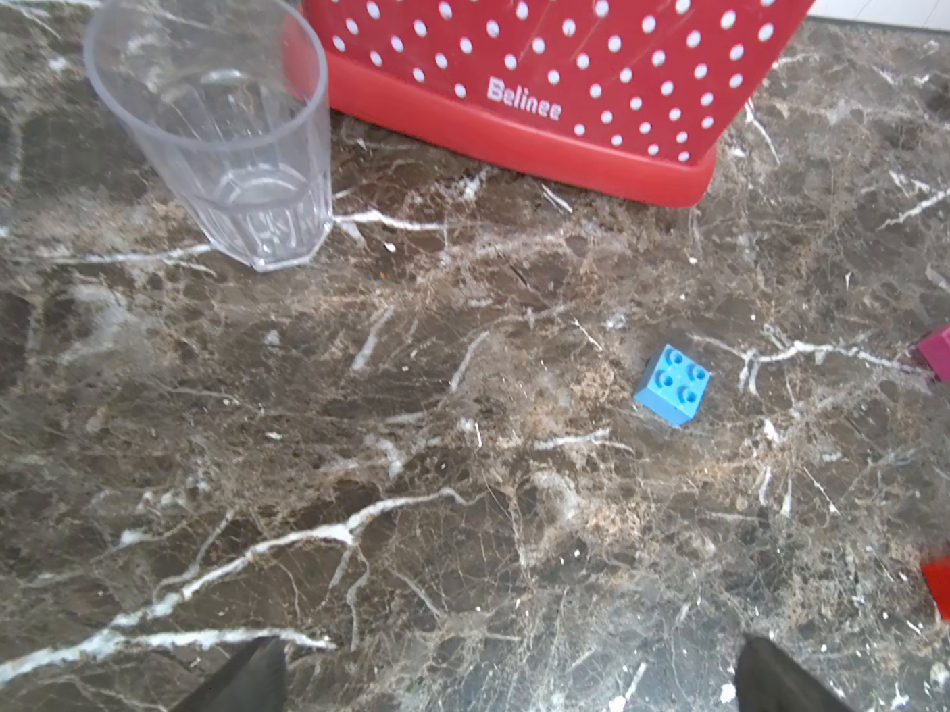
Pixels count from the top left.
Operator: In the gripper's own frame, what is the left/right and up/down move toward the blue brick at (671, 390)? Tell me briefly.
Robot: Shift 94mm right and 23mm down.
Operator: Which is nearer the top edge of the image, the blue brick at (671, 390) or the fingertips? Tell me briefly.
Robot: The blue brick at (671, 390) is nearer the top of the image than the fingertips.
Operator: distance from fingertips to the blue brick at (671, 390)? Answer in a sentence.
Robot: The straight-line distance between the gripper tips and the blue brick at (671, 390) is 202mm.
